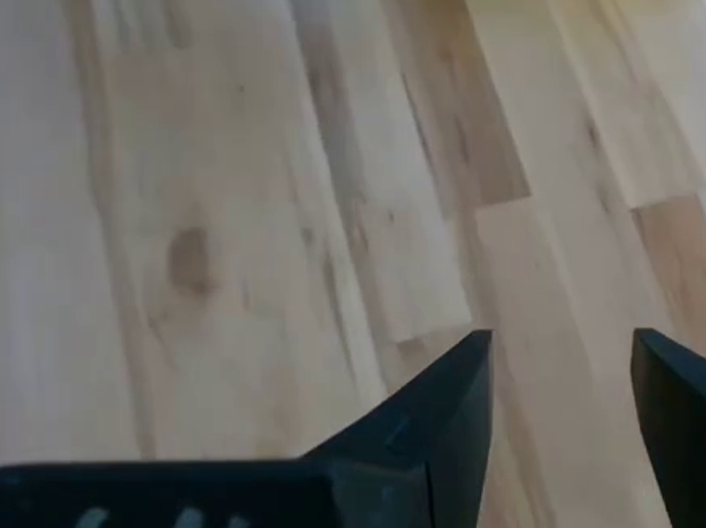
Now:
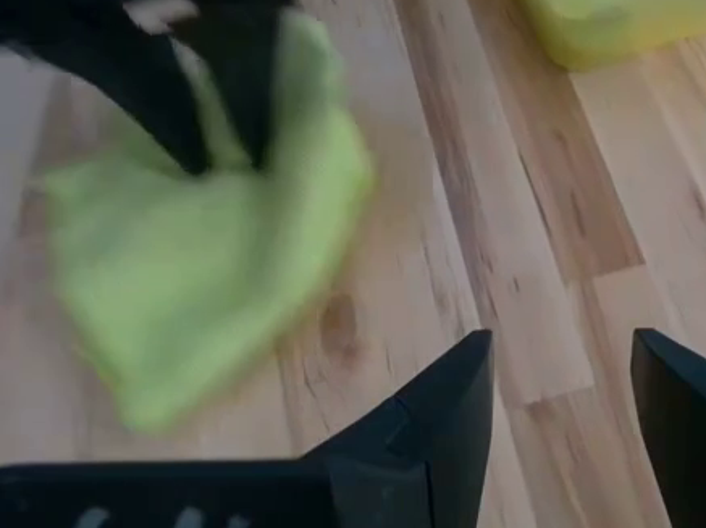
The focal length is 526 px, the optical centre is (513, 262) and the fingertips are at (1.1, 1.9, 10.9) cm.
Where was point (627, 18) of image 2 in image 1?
out of view
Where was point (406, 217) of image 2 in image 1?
[269, 140]
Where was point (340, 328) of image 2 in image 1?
[188, 263]
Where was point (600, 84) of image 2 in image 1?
out of view
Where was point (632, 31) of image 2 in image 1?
out of view
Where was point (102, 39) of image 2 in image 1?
out of view
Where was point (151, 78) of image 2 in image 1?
out of view
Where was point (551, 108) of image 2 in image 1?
[439, 24]
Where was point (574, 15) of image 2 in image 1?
out of view
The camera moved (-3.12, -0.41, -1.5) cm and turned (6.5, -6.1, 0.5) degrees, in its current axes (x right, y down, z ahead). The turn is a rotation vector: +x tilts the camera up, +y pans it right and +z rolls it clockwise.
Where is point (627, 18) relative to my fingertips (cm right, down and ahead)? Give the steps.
Same point in image 1: out of view, so can't triangulate
Depth by eye ≈ 29.2 cm
Right of the camera ≈ 6.4 cm
Down from the camera ≈ -13.7 cm
Offset = (right, down, depth) - fingertips = (6.4, -13.7, 29.2) - (1.1, 1.9, 10.9) = (5.3, -15.6, 18.3) cm
If I closed now, would that point be between the fingertips? no
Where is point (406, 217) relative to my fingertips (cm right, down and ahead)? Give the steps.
Same point in image 1: (269, 140)
Lens distortion: small
With the camera's turn undone = (269, 140) rotated by (-6.5, 6.1, -0.5) degrees = (337, 207)
Parallax in x = 337 - 406 = -69 px
Pixels from centre = 337 - 513 = -176 px
Depth = (focal length * move right - pixels from centre * move ahead) / parallax = (526 * (-3.12) - (-176) * (-1.5)) / (-69) = (-1641.12 - 264) / (-69) = -1905.12 / (-69) = 27.6 cm
Right of the camera = (x - centre x) * depth / focal length = (406 - 513) * 27.6 / 526 = -5.6 cm
Down from the camera = (y - centre y) * depth / focal length = (217 - 262) * 27.6 / 526 = -2.4 cm
Offset = (right, down, depth) - fingertips = (-5.6, -2.4, 27.6) - (1.1, 1.9, 10.9) = (-6.7, -4.3, 16.7) cm
If I closed now, would that point be between the fingertips? no
